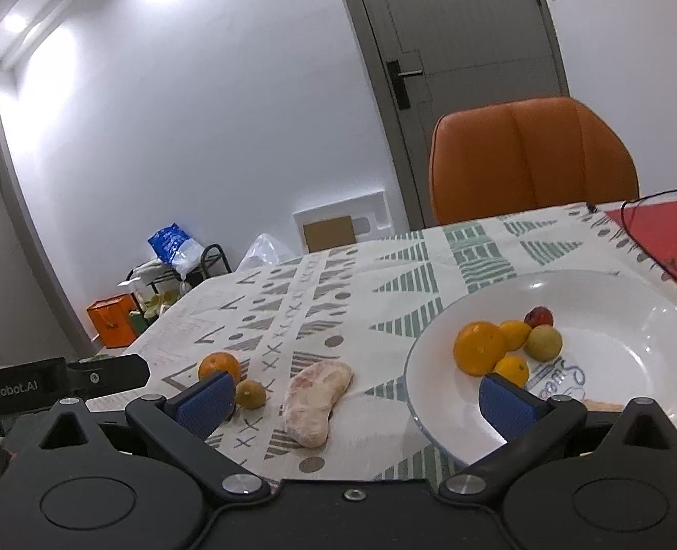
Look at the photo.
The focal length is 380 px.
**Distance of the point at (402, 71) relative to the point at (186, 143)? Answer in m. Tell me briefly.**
About 1.12 m apart.

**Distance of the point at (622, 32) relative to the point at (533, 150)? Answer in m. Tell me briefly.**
About 0.67 m apart.

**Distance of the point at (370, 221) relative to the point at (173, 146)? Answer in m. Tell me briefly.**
About 1.10 m apart.

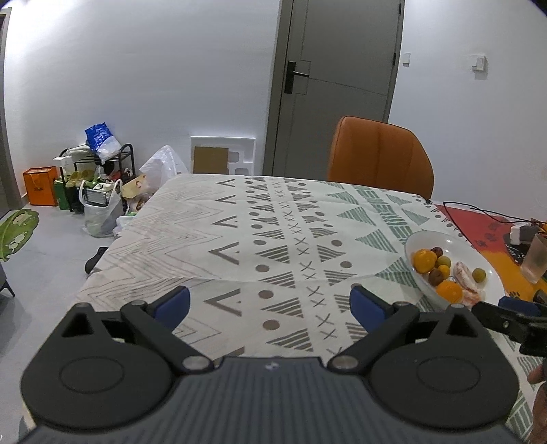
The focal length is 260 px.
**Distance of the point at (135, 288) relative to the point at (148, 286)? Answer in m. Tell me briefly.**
About 0.02 m apart.

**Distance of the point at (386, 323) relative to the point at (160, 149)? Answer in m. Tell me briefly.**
About 1.71 m apart.

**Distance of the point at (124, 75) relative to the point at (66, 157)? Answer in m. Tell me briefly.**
About 0.73 m apart.

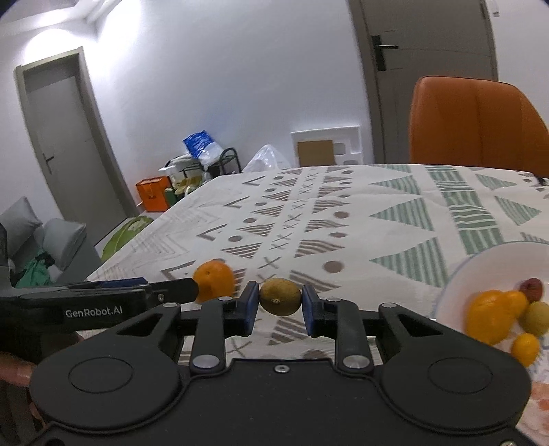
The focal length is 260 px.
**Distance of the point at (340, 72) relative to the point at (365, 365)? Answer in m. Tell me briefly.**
About 1.60 m apart.

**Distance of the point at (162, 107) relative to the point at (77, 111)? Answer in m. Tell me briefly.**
About 1.00 m apart.

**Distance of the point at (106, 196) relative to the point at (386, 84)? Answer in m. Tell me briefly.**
About 2.63 m apart.

